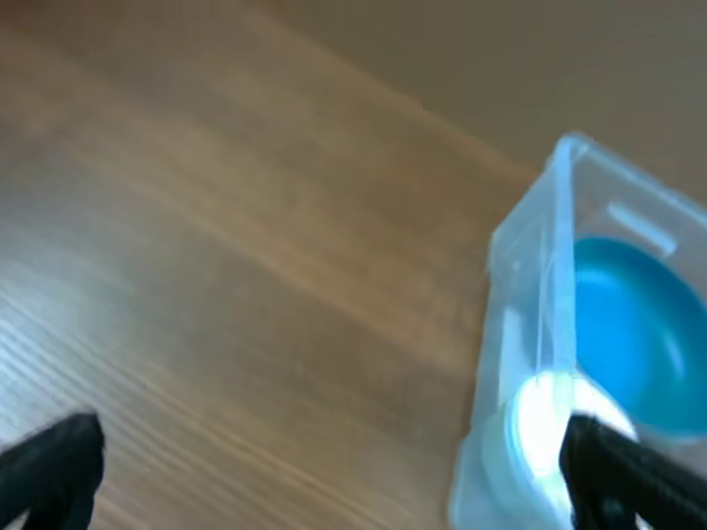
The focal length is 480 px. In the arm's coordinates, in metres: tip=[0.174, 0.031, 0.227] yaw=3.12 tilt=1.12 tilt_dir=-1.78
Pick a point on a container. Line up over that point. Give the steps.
Container: pixel (522, 317)
Going straight down, the gripper lands: below the image
Error right in the image: about 0.243 m
Error up in the image: about 0.177 m
Image right, in the arm's axes = (cos(yaw), sin(yaw)) = (cos(3.12), sin(3.12)) = (-1.000, 0.022)
Image up, in the arm's axes = (-sin(yaw), cos(yaw)) = (-0.022, -1.000)
Move = error right * image right + error up * image up = 0.243 * (-1.000, 0.022) + 0.177 * (-0.022, -1.000) = (-0.247, -0.172) m
Target = tip + move = (0.174, 0.031) + (-0.247, -0.172) = (-0.073, -0.141) m
Distance to move = sqrt((-0.247)^2 + (-0.172)^2) = 0.301 m
Lined up before the move (within 0.02 m)? 0.301 >= 0.02, so no
